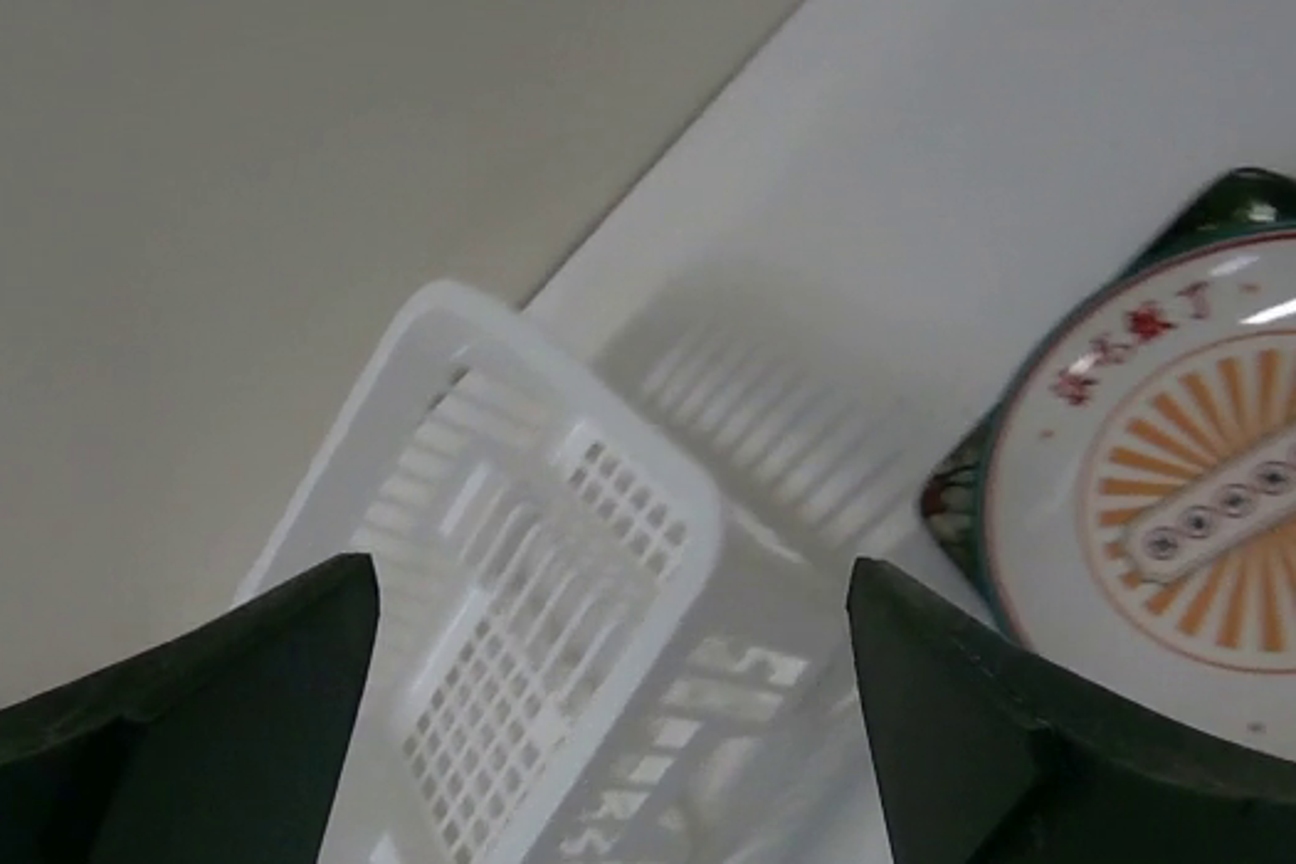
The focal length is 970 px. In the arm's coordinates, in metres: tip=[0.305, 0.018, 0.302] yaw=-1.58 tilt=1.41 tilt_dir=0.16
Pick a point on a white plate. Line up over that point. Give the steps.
White plate: pixel (1198, 487)
Spot straight below the gripper: (1235, 782)
Error right in the image ≈ 0.017 m, ignoring height (the point only appears left of the landing spot because of the viewpoint)
Error up in the image ≈ 0.100 m
Image right, in the arm's axes = (cos(yaw), sin(yaw)) = (cos(-1.58), sin(-1.58)) = (-0.009, -1.000)
Image up, in the arm's axes = (-sin(yaw), cos(yaw)) = (1.000, -0.009)
Move = error right × image right + error up × image up = 0.017 × (-0.009, -1.000) + 0.100 × (1.000, -0.009) = (0.100, -0.018) m
Target = tip + move = (0.305, 0.018) + (0.100, -0.018) = (0.405, 0.000) m
Distance to move = √(0.100² + (-0.018)²) = 0.102 m
Lined up before moving (within 0.02 m)? 0.102 ≥ 0.02, so no
